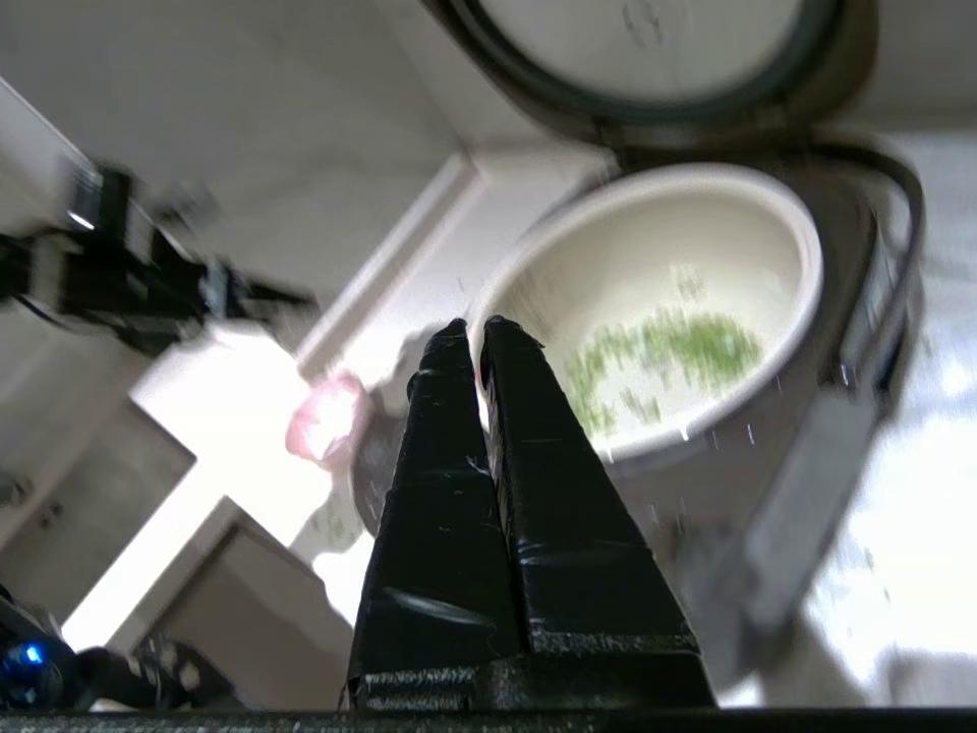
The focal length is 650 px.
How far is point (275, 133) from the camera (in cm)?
81.5
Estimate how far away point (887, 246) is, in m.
0.35
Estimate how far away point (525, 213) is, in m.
0.87
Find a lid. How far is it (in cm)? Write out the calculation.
Pixel: (669, 74)
Edge pixels: (487, 74), (867, 74)
Span in the image = 867 - 487 = 380 px
True span: about 25.3 cm
Distance from the camera = focal length * true span / span in the image = 650 * 25.3 / 380 = 43.3 cm
